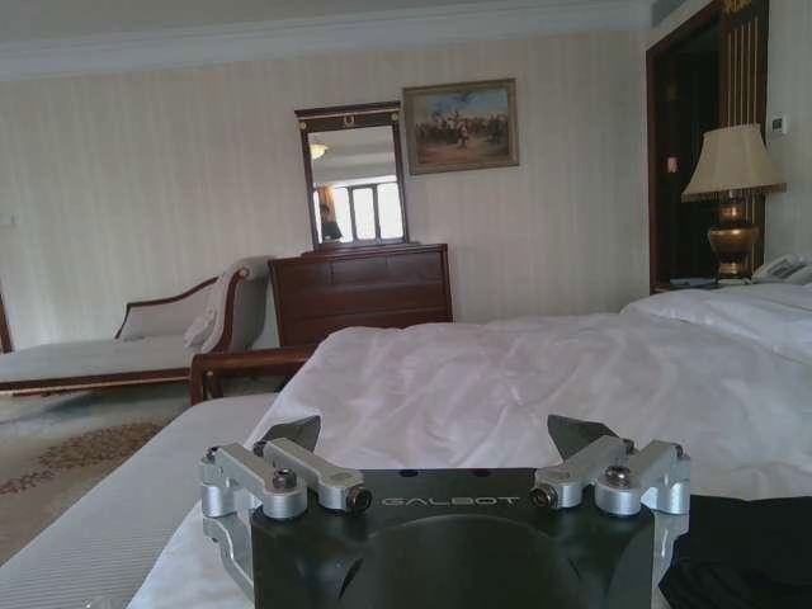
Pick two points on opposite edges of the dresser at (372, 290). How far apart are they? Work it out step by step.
True size ≈ 114.6 cm
Opposite edges: (274, 301), (448, 282)
Apparent size = √((448 − 274)² + (301 − 282)²) = 175 px
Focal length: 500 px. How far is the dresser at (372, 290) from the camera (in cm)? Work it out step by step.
Distance from the camera = focal length × true size ÷ apparent size = 500 × 114.6 ÷ 175 = 327.4 cm
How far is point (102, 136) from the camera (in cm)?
353.8
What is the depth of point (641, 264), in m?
3.77
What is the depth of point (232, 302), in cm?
299.2
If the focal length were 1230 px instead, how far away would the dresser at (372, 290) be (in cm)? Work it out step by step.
Distance from the camera = focal length × true size ÷ apparent size = 1230 × 114.6 ÷ 175 = 805.5 cm
